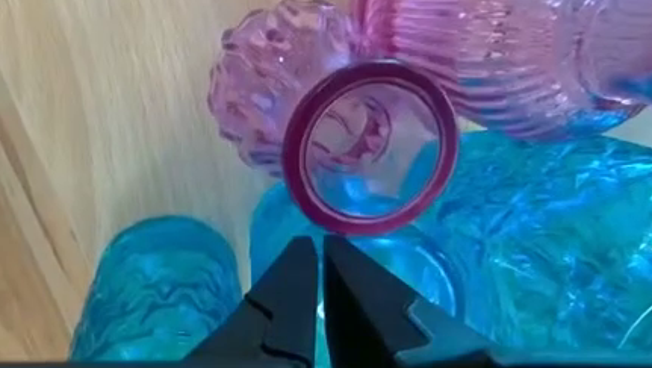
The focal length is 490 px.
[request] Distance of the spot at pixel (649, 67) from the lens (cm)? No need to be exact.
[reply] It's 11cm away.
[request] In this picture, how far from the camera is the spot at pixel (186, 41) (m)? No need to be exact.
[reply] Somewhere near 0.19m.
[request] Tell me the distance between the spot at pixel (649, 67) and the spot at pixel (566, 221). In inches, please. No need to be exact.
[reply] approx 2in
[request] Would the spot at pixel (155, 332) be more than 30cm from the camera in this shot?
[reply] no
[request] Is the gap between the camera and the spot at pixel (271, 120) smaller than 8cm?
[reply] no
